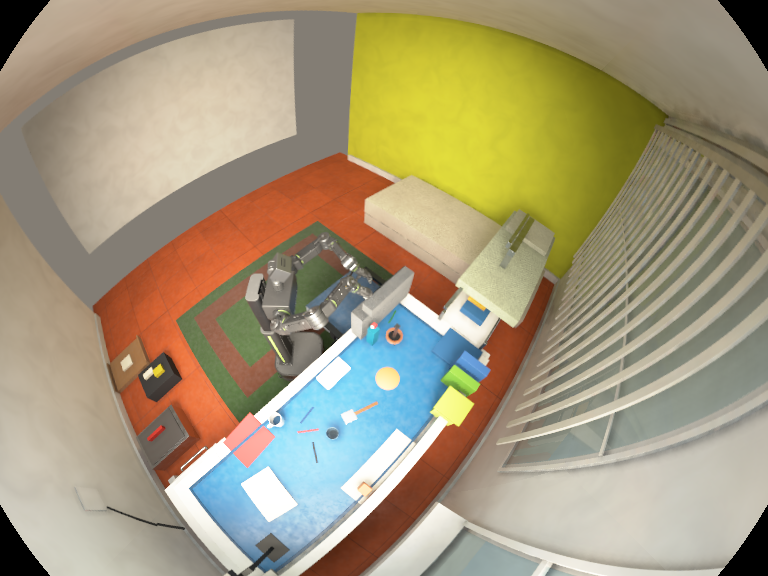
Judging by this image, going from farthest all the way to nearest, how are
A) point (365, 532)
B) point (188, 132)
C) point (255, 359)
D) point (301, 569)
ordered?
1. point (188, 132)
2. point (255, 359)
3. point (365, 532)
4. point (301, 569)

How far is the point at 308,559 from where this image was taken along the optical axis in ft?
2.968

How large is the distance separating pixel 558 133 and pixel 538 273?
6.003 feet

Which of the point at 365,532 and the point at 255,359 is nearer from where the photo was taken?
the point at 365,532

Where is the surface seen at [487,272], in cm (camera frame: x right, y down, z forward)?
(86.2, -12.9, 209.6)

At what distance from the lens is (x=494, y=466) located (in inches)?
59.48

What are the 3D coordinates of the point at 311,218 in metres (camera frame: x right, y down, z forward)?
(-1.078, -1.033, 3.759)

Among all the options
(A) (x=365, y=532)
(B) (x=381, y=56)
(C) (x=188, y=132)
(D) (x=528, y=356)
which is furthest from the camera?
(C) (x=188, y=132)

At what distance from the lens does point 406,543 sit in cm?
100.7

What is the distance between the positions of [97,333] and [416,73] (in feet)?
18.975

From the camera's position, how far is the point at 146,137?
2.851 meters

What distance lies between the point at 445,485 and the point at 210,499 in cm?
191.6

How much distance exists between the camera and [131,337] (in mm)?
2259

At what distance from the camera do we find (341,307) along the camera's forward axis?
7.470 feet

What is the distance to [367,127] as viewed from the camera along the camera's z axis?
164.17 inches

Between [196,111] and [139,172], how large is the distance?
158.4 centimetres

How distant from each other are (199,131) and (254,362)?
4.675 m

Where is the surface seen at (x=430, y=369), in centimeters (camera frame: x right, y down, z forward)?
(33.1, 57.9, 181.0)

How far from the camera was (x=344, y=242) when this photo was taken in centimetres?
350.5

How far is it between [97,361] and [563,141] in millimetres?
6185

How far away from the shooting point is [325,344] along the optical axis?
2628 millimetres

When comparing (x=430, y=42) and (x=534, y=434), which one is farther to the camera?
(x=430, y=42)

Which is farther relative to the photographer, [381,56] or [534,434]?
[381,56]
